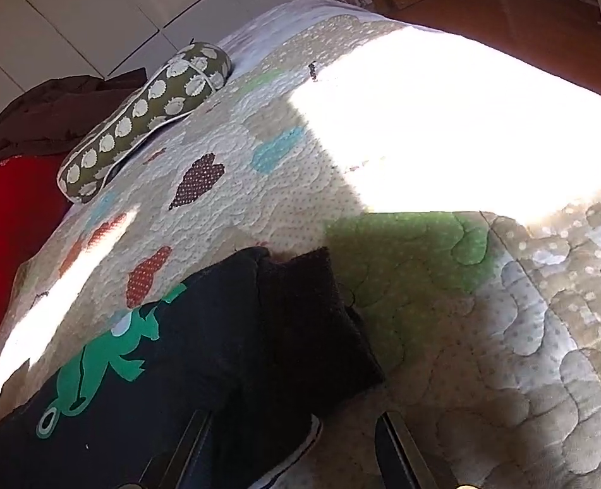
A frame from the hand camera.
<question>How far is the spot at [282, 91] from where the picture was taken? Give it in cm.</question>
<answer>Approximately 40.6 cm.</answer>
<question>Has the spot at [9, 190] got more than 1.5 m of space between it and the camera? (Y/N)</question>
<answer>N.</answer>
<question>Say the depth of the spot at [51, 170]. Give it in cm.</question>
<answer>Approximately 84.0 cm.</answer>
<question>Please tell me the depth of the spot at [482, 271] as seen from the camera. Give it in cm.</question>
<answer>Approximately 13.9 cm.</answer>
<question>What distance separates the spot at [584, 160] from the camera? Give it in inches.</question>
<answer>Approximately 5.6 in.</answer>
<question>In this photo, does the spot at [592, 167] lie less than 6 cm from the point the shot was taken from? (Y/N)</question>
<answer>N.</answer>
